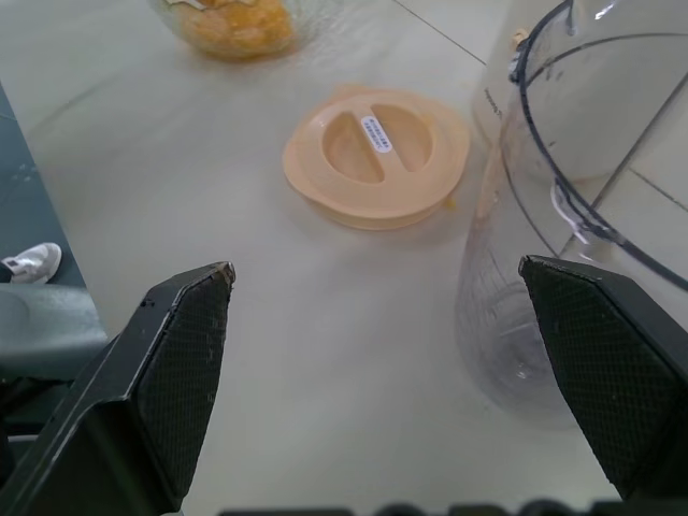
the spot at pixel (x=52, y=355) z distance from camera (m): 0.39
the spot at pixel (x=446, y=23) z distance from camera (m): 0.43
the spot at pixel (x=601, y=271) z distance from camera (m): 0.08
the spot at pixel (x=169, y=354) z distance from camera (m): 0.07
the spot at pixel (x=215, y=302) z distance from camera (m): 0.09
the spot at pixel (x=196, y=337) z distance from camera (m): 0.08
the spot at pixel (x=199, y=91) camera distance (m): 0.38
